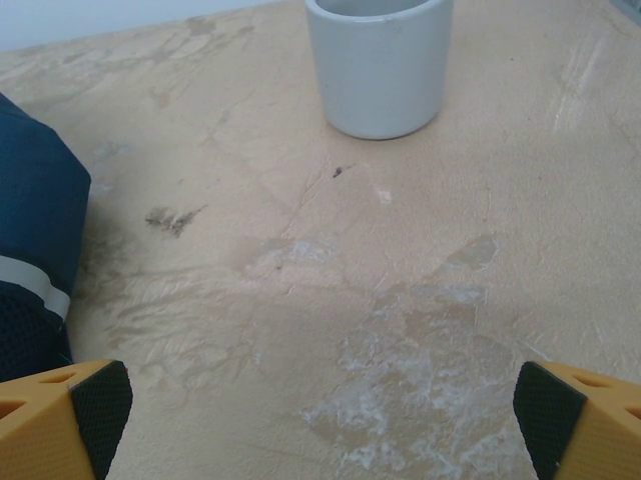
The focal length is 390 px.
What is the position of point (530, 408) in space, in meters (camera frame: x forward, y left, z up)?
(0.088, -0.047, -0.039)

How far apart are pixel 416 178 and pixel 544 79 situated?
0.398 feet

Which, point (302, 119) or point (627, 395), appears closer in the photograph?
point (627, 395)

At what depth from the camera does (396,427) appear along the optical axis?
5.60 inches

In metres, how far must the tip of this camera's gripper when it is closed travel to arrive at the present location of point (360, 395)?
0.064

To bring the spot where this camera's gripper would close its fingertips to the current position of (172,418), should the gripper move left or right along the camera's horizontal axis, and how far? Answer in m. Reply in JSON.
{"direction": "left", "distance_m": 0.061}

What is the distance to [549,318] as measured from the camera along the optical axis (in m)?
0.159

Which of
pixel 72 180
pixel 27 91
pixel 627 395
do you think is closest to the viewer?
pixel 627 395

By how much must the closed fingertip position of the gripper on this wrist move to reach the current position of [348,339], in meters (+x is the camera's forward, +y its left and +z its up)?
(0.072, -0.010, -0.007)

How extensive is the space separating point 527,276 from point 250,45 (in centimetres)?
28.9

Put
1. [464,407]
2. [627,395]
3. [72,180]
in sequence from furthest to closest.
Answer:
[72,180], [464,407], [627,395]

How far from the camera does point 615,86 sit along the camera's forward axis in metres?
0.238

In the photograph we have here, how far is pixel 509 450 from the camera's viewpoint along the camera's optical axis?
133 mm

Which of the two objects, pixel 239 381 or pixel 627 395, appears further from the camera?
pixel 239 381

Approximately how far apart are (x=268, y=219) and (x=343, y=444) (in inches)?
4.58

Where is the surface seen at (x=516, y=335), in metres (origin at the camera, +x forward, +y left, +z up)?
(0.156, -0.078, -0.039)

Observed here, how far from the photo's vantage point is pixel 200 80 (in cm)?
31.1

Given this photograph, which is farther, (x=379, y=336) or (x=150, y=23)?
(x=150, y=23)

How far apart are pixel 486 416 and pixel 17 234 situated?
0.642 ft

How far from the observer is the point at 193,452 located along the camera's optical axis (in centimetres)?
14.6

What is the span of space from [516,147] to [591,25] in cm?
14.8

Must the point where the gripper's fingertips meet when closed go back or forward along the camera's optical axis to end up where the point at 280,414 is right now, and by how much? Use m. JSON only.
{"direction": "forward", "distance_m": 0.057}

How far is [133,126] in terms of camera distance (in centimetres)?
28.4

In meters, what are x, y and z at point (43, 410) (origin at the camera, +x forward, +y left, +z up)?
(0.068, 0.049, -0.030)

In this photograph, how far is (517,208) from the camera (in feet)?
0.636

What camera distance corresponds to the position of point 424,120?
23.0cm

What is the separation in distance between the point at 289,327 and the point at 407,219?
0.262 ft
